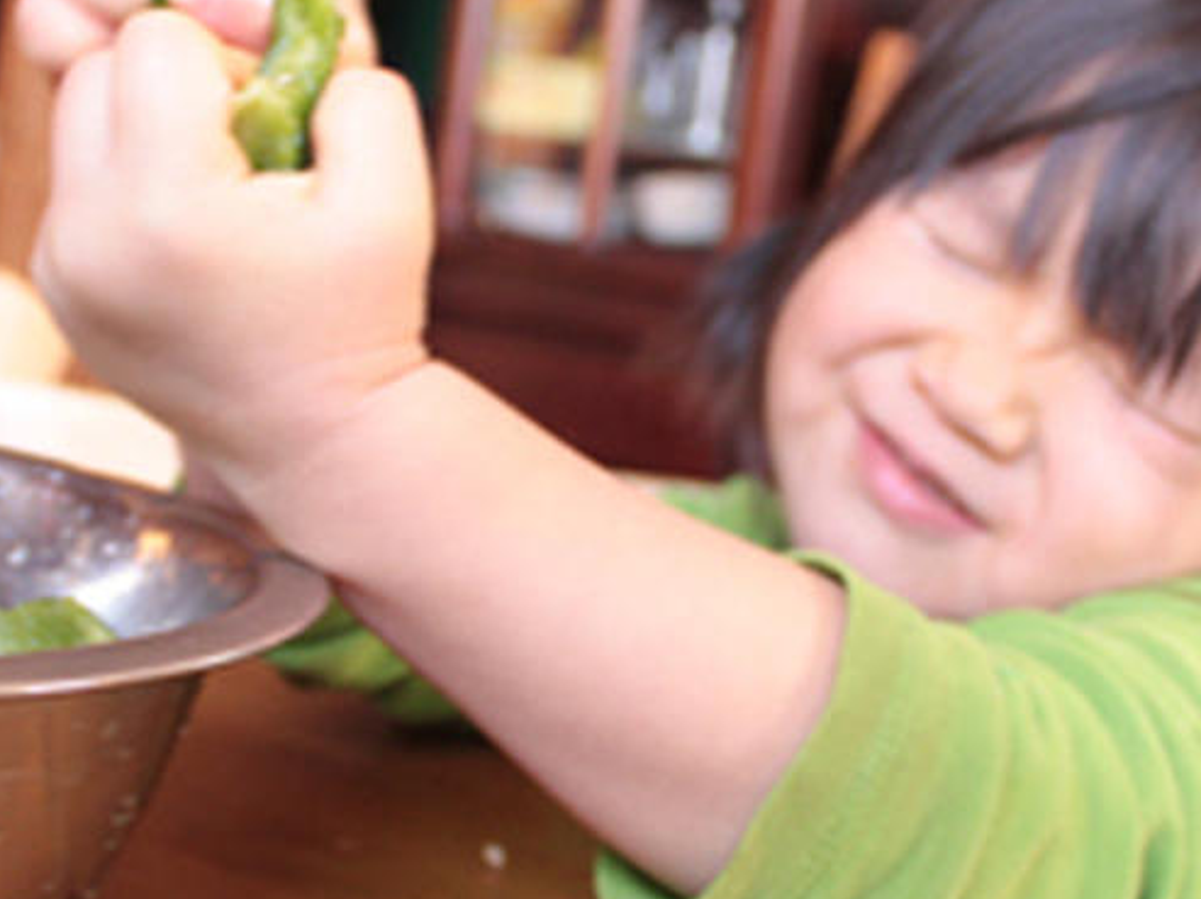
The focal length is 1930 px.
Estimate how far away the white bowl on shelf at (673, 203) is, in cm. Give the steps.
Edges: (627, 207), (730, 207)
Actual size ≈ 15.2 cm
Size in pixels = 730 - 627 = 103 px
Depth = focal length × actual size / size in pixels = 1930 × 15.2 / 103 = 284.8 cm
